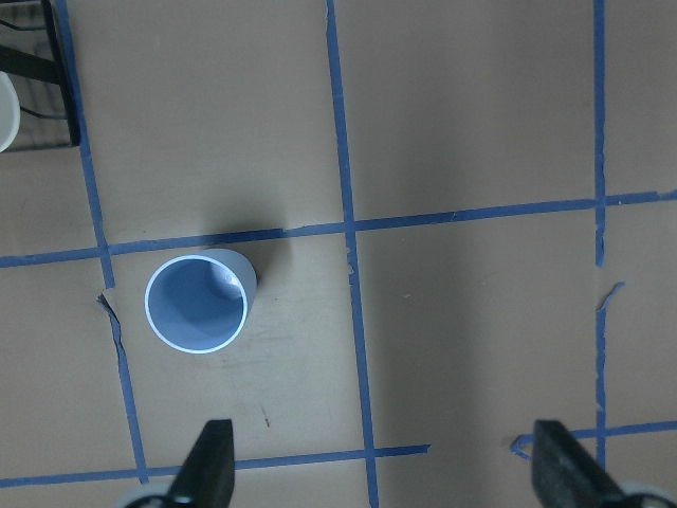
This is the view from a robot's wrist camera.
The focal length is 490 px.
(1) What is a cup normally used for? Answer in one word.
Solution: Drinking
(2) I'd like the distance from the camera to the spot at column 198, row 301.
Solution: about 46.1 centimeters
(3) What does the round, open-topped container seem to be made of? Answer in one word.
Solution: Plastic
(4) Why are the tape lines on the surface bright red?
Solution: They aren't red; they're blue.
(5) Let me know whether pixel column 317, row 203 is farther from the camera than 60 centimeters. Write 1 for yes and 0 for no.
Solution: 0
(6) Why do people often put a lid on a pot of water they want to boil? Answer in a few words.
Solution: To trap heat and boil faster
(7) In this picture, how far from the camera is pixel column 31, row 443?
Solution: about 51.2 centimeters
